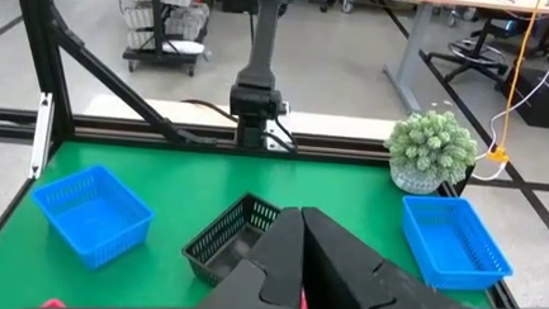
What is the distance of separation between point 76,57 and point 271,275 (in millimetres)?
714

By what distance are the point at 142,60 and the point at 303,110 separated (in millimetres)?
1192

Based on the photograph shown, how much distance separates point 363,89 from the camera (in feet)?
9.792

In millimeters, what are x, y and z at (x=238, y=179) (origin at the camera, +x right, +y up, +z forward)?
(-65, -45, 745)

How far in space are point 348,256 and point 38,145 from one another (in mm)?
751

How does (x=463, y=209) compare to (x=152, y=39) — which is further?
(x=152, y=39)

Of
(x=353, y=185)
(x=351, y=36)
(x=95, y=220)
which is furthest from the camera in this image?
(x=351, y=36)

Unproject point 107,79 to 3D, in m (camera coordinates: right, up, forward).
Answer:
(-0.291, 0.131, 0.701)

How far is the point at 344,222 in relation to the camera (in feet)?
2.264

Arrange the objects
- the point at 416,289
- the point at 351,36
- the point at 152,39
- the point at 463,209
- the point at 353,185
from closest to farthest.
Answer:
the point at 416,289, the point at 463,209, the point at 353,185, the point at 152,39, the point at 351,36

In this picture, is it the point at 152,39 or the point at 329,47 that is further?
the point at 329,47

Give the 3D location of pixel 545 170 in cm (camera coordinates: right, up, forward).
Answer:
(156.8, -9.2, 242.6)

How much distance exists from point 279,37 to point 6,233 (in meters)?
3.287

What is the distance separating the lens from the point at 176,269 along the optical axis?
1.879ft

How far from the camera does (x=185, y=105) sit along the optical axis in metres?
0.918

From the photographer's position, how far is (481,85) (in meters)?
3.311

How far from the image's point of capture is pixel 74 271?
1.793 feet

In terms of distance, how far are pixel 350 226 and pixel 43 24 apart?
59.2 cm

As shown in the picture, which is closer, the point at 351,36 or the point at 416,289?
the point at 416,289

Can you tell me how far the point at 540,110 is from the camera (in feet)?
9.266

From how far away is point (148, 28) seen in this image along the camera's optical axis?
109.88 inches

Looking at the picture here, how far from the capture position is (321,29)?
3.934 metres

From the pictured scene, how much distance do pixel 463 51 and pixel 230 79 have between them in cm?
204.1
